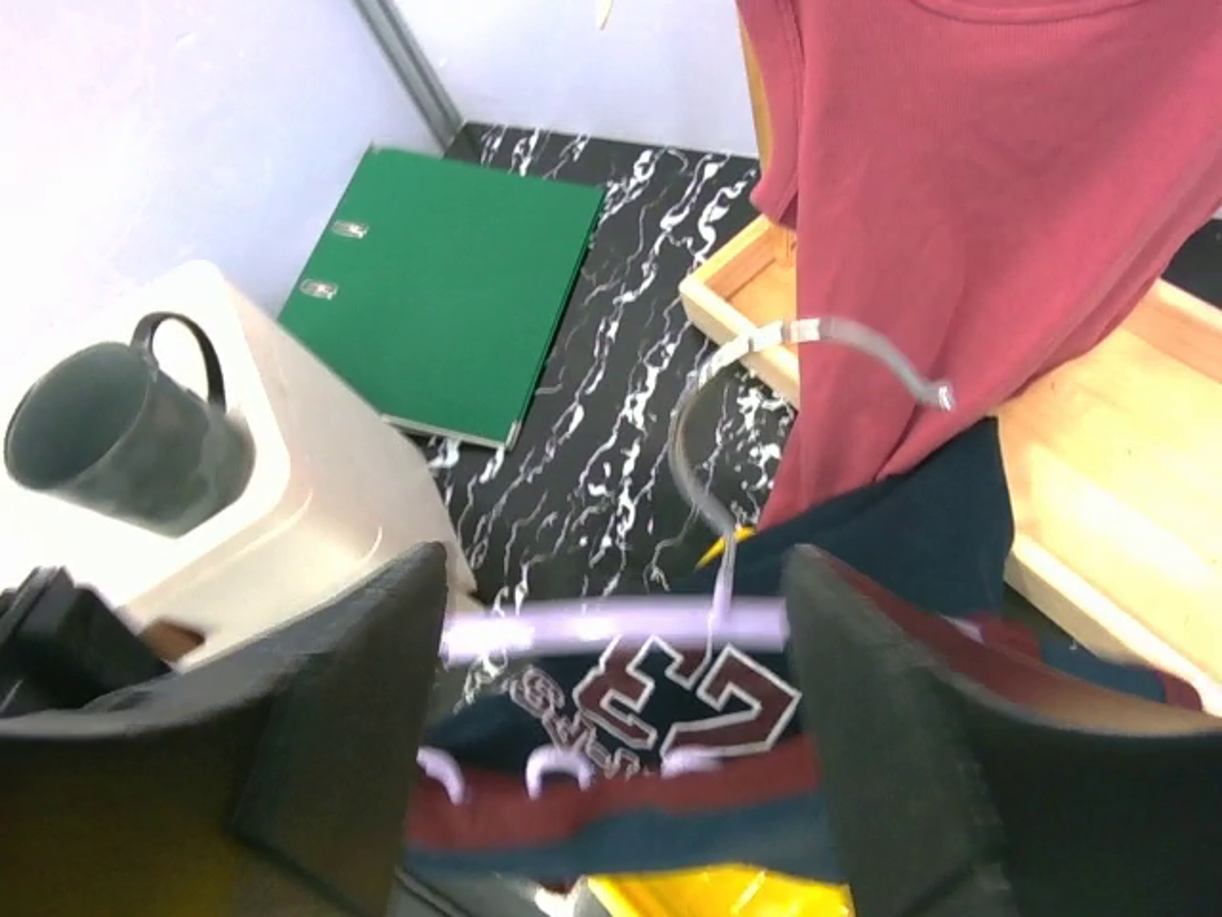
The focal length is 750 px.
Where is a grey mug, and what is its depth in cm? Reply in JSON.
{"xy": [125, 430], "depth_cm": 37.6}
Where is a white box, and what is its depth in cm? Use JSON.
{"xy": [289, 497], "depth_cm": 43.3}
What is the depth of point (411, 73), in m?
0.862
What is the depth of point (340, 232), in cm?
80.1
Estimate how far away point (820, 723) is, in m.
0.124
